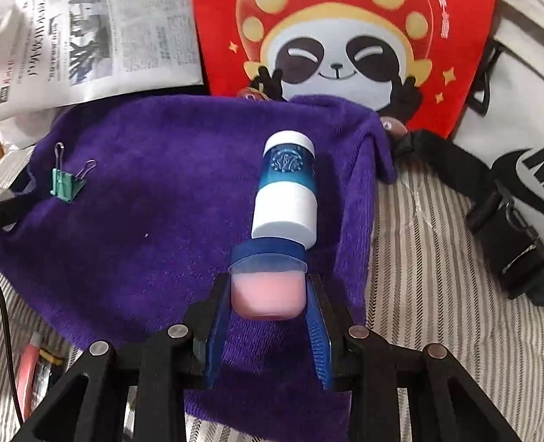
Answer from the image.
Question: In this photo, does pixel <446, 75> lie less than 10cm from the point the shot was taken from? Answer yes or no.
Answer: No.

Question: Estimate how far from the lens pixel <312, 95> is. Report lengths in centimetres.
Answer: 18.8cm.

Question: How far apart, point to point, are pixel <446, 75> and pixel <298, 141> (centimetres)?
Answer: 13.1cm.

